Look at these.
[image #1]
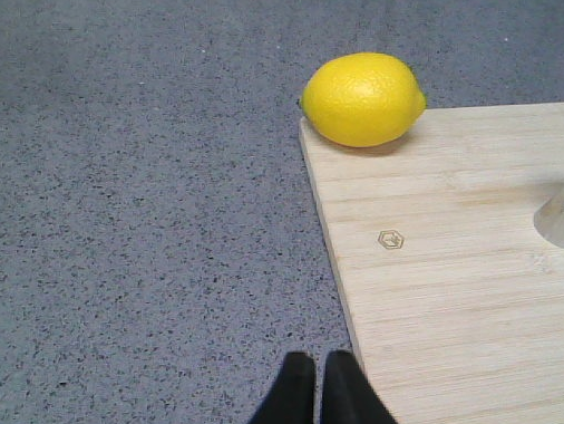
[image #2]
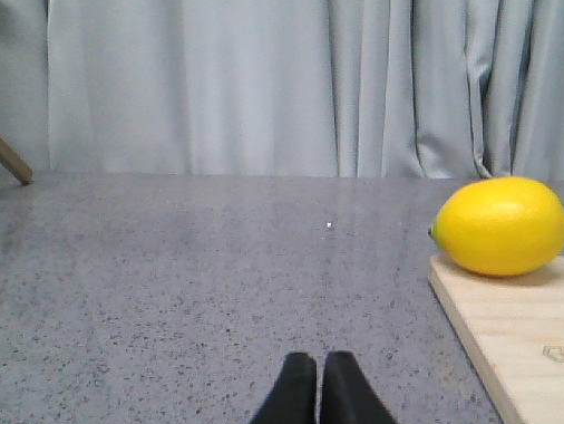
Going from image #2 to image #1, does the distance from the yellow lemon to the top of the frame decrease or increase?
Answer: decrease
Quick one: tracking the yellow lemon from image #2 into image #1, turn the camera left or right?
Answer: left
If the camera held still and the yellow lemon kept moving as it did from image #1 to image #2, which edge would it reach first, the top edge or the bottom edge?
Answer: the bottom edge
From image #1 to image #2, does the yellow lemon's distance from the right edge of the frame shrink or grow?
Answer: shrink
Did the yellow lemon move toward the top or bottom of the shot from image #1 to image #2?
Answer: bottom
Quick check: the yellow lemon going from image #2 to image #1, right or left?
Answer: left
